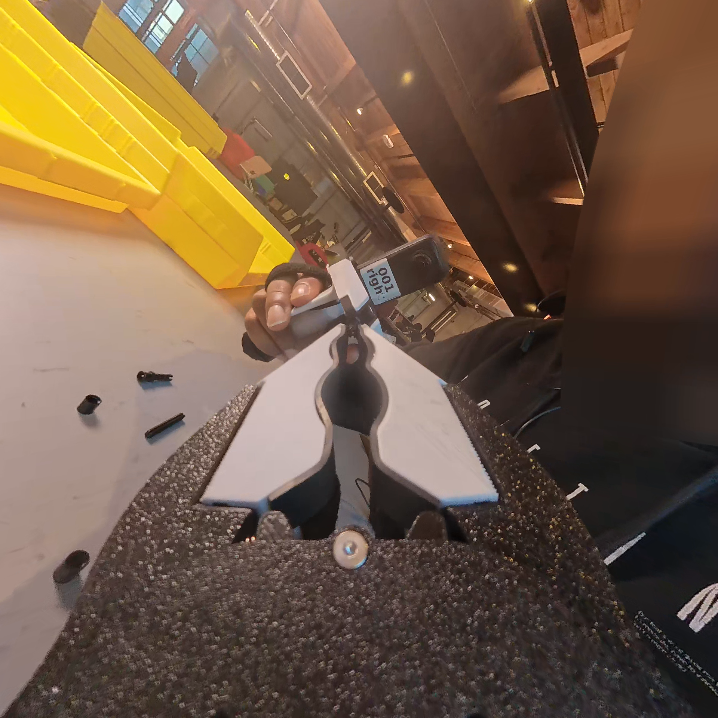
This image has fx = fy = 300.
(1) Checking: how far is the point at (102, 285) from my camera right now? (in cm) Tell me briefly.
Solution: About 24.7 centimetres from the camera.
(2) Checking: how far is the point at (80, 575) from the point at (102, 285)? (in cm) Tell me briefly.
Solution: I'd say 22.0 centimetres.
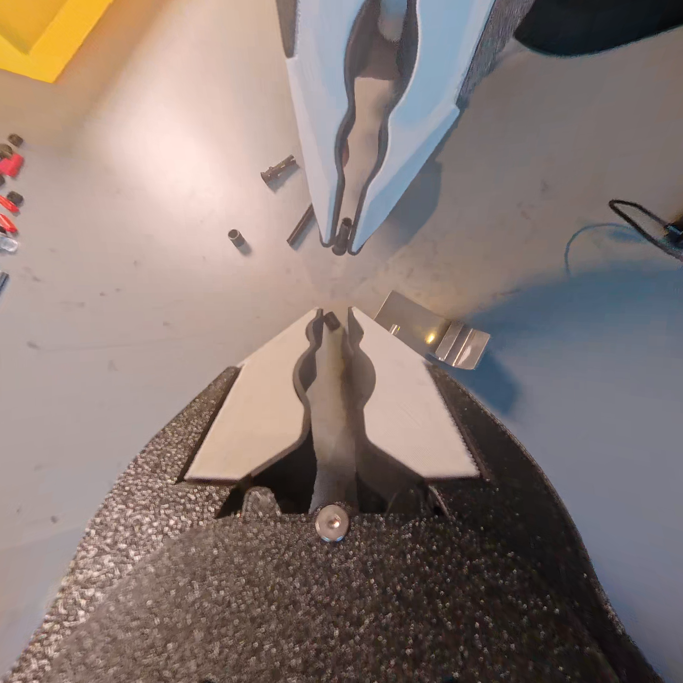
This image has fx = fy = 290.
(3) Checking: how far is the point at (477, 660) from my camera right now? (in cm) Tell me briefly.
Solution: About 3.8 centimetres from the camera.
(4) Checking: how far is the point at (477, 660) from the point at (642, 41)? (in cm) Tell me briefly.
Solution: I'd say 32.7 centimetres.
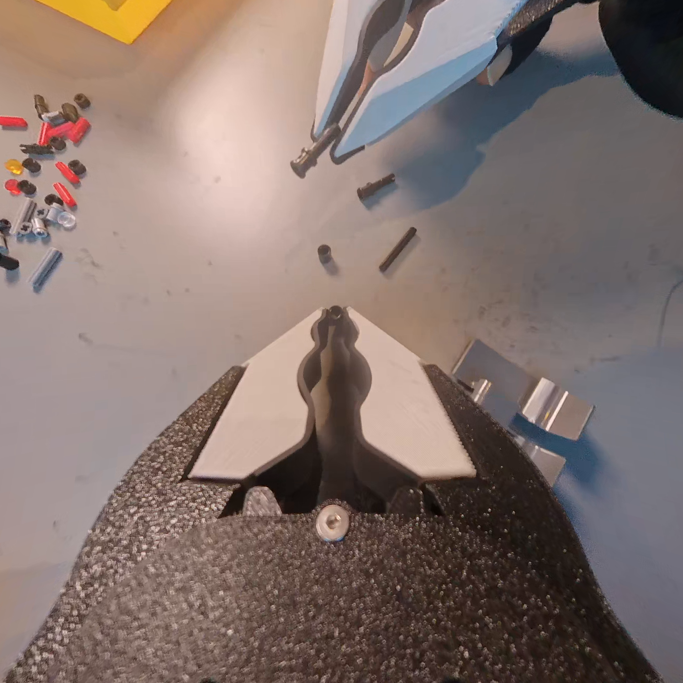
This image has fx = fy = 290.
(5) Checking: how far is the point at (347, 363) from my camera right now? (in cm) Tell me briefly.
Solution: About 15.1 centimetres from the camera.
(6) Checking: how far is the point at (40, 5) from the point at (347, 363)? (in cm) Tell me briefly.
Solution: I'd say 33.0 centimetres.
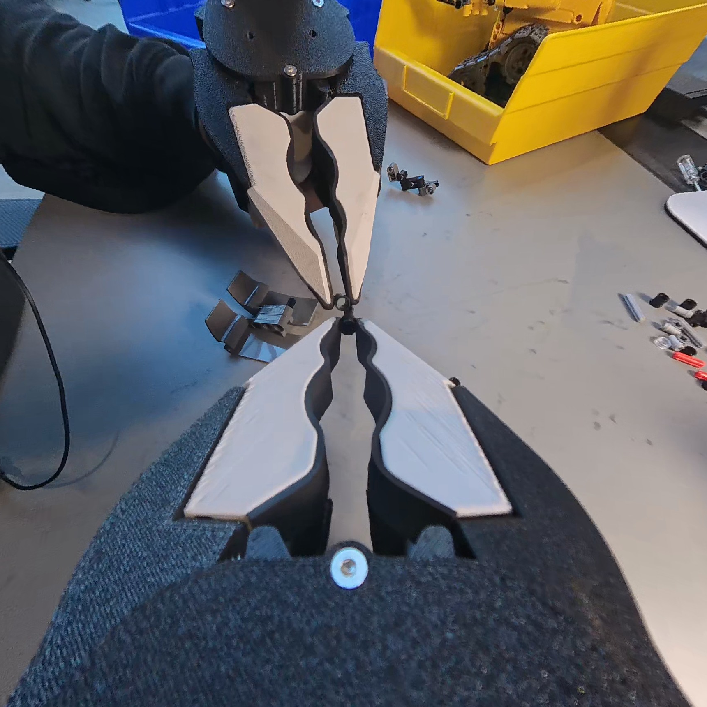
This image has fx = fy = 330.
(7) Checking: how far is the point at (546, 143) from my camera right now? (in cm) Tell me briefly.
Solution: About 35.9 centimetres from the camera.
(8) Checking: how far is the point at (622, 452) from the point at (40, 367)? (in cm) Tell me briefly.
Solution: I'd say 33.9 centimetres.
